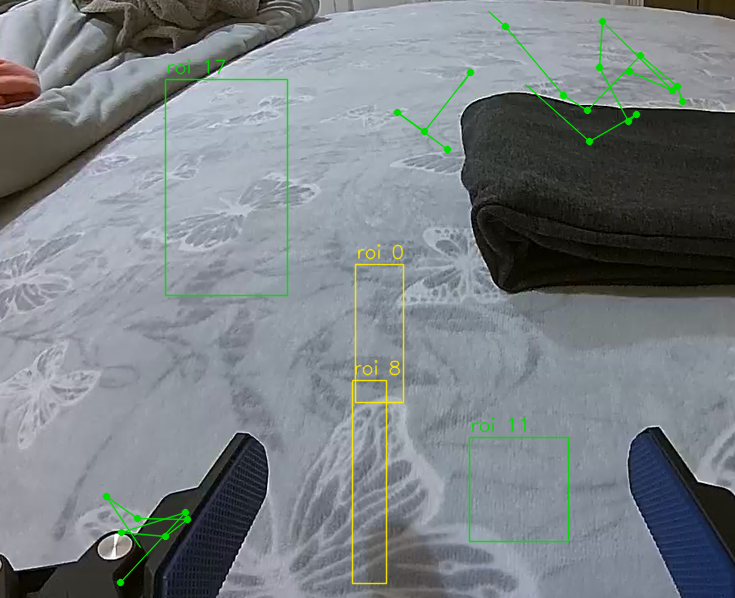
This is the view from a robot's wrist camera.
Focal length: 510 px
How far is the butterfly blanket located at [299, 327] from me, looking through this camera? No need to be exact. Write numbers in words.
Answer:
two hundred twenty-four millimetres
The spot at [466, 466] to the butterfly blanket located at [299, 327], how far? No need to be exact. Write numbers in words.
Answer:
one hundred one millimetres
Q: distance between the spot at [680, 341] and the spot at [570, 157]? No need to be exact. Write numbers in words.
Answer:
one hundred ten millimetres
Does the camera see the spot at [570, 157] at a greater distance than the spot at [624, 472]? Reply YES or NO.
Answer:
YES
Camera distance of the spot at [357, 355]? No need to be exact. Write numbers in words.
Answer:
two hundred three millimetres
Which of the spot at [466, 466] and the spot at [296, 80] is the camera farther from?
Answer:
the spot at [296, 80]
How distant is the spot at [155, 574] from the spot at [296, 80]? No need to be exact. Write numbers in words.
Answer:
six hundred ninety-four millimetres
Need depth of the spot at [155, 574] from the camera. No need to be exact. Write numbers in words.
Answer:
sixty-eight millimetres
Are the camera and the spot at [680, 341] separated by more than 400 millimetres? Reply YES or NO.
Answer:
NO
